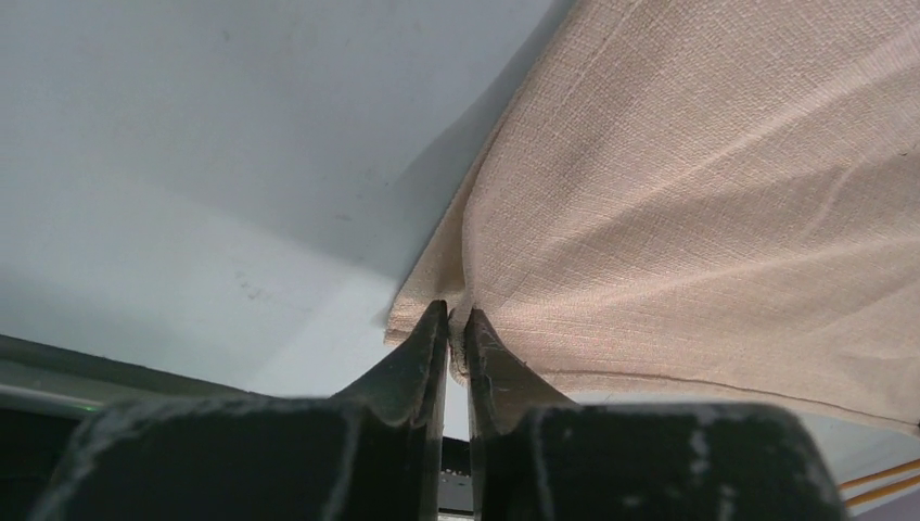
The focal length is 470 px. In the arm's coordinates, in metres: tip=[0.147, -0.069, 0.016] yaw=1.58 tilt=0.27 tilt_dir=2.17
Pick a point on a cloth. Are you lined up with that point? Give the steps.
Cloth: at (675, 241)
Where the gripper would land: (451, 296)
Error right in the picture ≈ 0.079 m
Error up in the picture ≈ 0.011 m
Picture right, in the arm's axes = (cos(yaw), sin(yaw)) = (cos(1.58), sin(1.58)) = (-0.009, 1.000)
Picture up, in the arm's axes = (-sin(yaw), cos(yaw)) = (-1.000, -0.009)
Move = error right × picture right + error up × picture up = 0.079 × (-0.009, 1.000) + 0.011 × (-1.000, -0.009) = (-0.012, 0.079) m
New position = tip + move = (0.147, -0.069) + (-0.012, 0.079) = (0.135, 0.010) m
Distance to move = √((-0.012)² + 0.079²) = 0.080 m
Lined up (within 0.02 m)? 0.080 ≥ 0.02, so no
